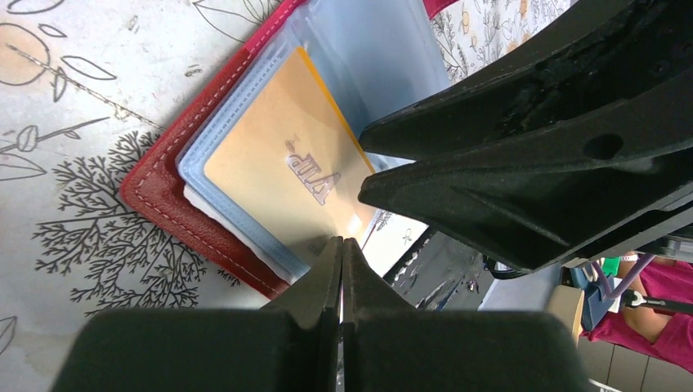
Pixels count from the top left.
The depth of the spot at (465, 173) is 11.9 cm.
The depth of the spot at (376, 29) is 14.9 cm.
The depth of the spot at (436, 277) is 24.7 cm.
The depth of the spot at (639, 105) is 9.5 cm.
